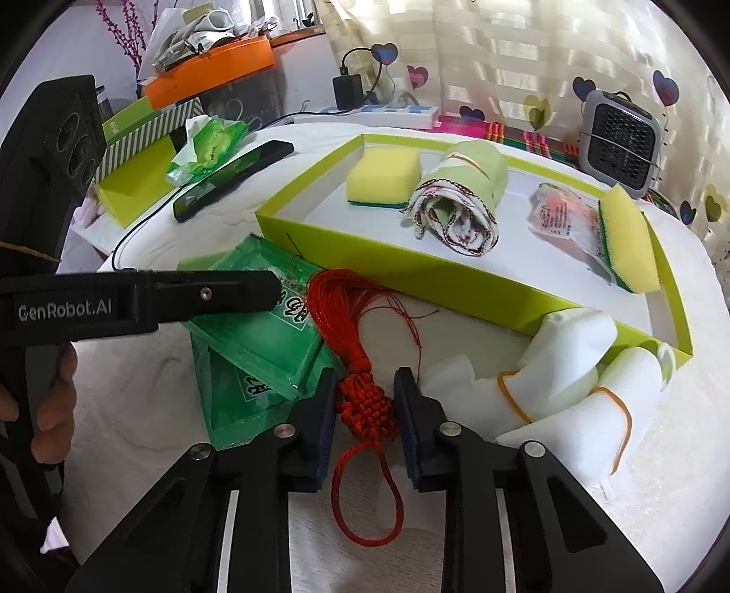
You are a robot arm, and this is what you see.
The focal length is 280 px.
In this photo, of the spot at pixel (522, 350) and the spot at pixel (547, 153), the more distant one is the spot at pixel (547, 153).
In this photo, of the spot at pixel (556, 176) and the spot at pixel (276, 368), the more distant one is the spot at pixel (556, 176).
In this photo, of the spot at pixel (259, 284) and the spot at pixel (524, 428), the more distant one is the spot at pixel (259, 284).
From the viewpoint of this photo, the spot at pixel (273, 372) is 0.114 m away.
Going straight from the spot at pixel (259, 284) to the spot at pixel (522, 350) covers 0.131 m.
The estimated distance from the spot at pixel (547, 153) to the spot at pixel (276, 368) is 0.442 m.
